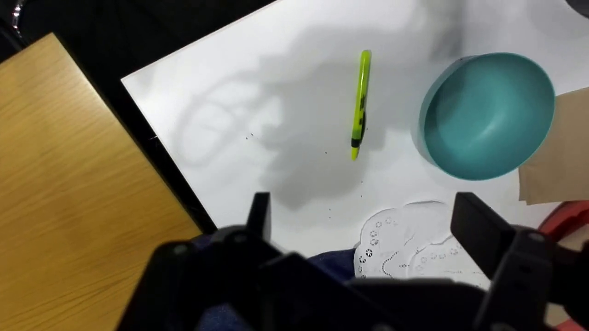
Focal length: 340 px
Is the camera more than 70 cm away from the slim pen located at (360, 105)? No
Between point (73, 219) and the slim pen located at (360, 105), how far is it (centimetres)? Leave out the unit. 47.5
Along the viewing direction, how far away is point (231, 130) (centimetres)? Leave out the unit. 49.2
please estimate depth for point (141, 205)
In centimetres, please. Leave out the unit. 52.7
How far do you reckon point (531, 171) is from point (463, 108) (centimetres)? Leave out the unit. 16.5
What's the depth of point (456, 125) in this frame (centimetres)? Leave out the unit. 50.3
Need depth of point (73, 219) from the camera. In centimetres, please. Leave out the unit. 53.2
